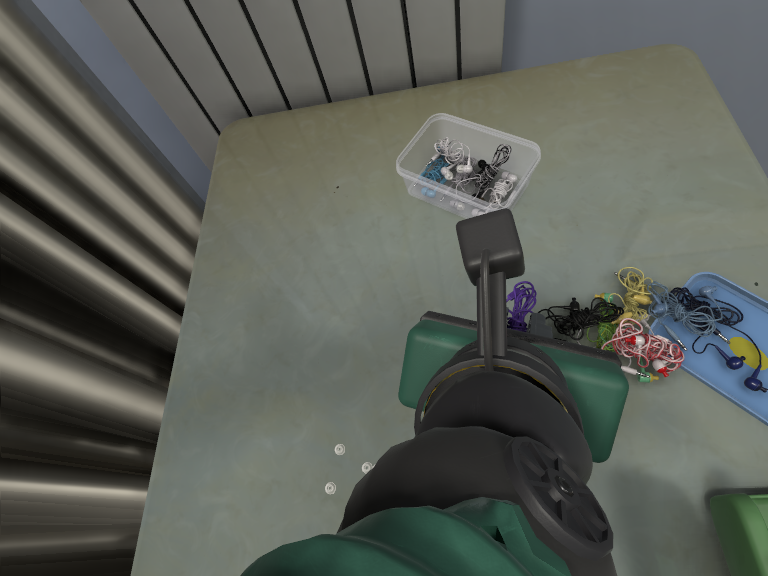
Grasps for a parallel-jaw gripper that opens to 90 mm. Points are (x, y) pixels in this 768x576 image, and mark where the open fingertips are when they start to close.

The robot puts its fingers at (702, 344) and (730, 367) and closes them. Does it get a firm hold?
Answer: No

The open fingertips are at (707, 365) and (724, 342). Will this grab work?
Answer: Yes

